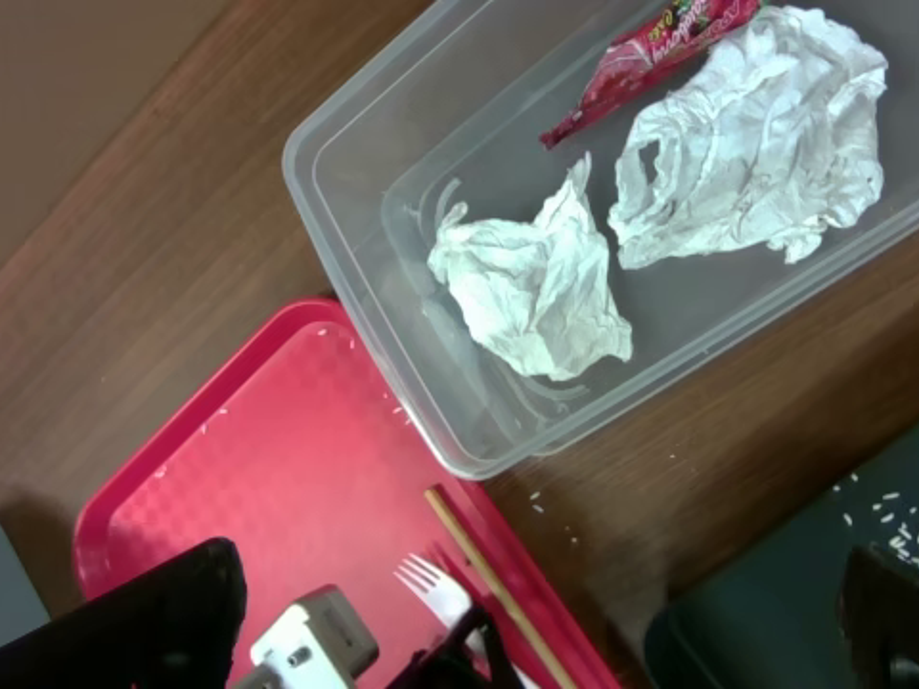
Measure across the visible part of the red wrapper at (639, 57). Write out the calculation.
Physical span ~ 3.0 cm
Endpoints: (625, 35), (656, 81)
Span in pixels = sqrt((656 - 625)**2 + (81 - 35)**2) = 55 px
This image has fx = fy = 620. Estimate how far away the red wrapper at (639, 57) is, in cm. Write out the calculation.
Distance = focal length * physical span / span in pixels = 620 * 3.0 / 55 = 33.8 cm
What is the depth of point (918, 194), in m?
0.296
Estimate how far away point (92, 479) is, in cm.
45.9
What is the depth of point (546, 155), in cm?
35.2
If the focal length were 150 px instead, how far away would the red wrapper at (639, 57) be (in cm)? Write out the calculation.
Distance = focal length * physical span / span in pixels = 150 * 3.0 / 55 = 8.2 cm
